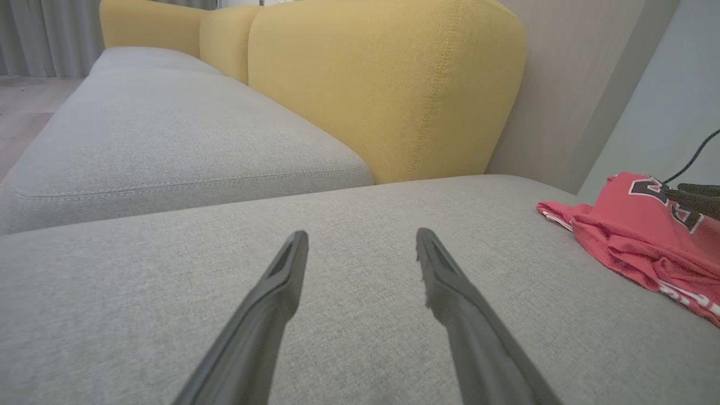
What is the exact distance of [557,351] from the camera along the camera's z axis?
16.1cm

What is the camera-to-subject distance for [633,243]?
0.853 ft

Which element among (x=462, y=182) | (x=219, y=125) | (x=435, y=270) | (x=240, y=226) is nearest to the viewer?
(x=435, y=270)

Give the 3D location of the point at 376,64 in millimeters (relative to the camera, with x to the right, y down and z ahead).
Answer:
(33, -317, 577)

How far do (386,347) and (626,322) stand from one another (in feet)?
0.64

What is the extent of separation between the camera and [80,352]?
0.12 m

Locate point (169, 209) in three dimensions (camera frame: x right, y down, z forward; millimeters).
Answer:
(-248, -6, 352)

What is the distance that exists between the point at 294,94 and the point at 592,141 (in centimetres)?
83.6

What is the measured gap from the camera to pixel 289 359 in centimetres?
13.1

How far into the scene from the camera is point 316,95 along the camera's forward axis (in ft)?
2.56

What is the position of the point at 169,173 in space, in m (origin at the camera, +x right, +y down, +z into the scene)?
(-0.257, -0.055, 0.364)

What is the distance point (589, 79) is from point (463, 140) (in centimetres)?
28.1

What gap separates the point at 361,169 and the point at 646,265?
434 millimetres

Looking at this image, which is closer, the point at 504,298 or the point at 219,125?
the point at 504,298

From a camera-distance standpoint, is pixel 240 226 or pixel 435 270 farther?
pixel 240 226

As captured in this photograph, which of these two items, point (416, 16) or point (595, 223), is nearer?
point (595, 223)

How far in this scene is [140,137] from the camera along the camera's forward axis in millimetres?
401

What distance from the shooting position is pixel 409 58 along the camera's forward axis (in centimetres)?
50.9

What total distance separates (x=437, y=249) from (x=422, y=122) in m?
0.48

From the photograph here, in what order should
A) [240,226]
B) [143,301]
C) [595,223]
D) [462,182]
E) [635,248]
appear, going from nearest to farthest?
[143,301], [240,226], [635,248], [595,223], [462,182]

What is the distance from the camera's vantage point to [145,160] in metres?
0.36

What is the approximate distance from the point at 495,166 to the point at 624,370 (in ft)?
2.07

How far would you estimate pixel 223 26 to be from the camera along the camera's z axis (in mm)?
1431
